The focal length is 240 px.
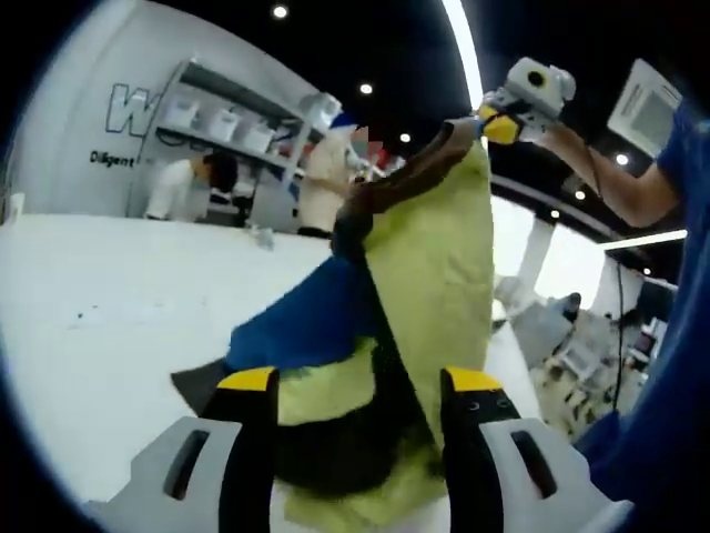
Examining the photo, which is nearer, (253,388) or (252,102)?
(253,388)

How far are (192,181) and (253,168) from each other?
167.7 cm

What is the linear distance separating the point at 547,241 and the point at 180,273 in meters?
6.008

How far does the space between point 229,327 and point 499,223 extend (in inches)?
226.79

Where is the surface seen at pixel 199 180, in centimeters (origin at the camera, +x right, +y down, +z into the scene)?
(-91.9, -49.1, 104.5)

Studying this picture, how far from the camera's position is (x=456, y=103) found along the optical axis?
2585 mm

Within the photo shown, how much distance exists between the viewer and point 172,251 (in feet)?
1.486

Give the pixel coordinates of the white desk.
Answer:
[100,299]

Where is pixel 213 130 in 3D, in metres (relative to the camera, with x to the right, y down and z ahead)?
(-1.236, -1.145, 1.449)

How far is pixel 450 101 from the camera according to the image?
8.472ft

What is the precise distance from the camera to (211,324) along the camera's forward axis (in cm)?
29.0

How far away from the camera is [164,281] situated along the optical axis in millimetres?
325

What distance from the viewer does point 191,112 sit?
1201 mm

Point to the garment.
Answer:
(438, 260)

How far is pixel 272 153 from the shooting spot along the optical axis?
2.174 m

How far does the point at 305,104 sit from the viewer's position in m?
2.288

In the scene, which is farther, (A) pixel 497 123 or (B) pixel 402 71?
(B) pixel 402 71

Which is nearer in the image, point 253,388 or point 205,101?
point 253,388

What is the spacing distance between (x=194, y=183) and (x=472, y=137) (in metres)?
1.421
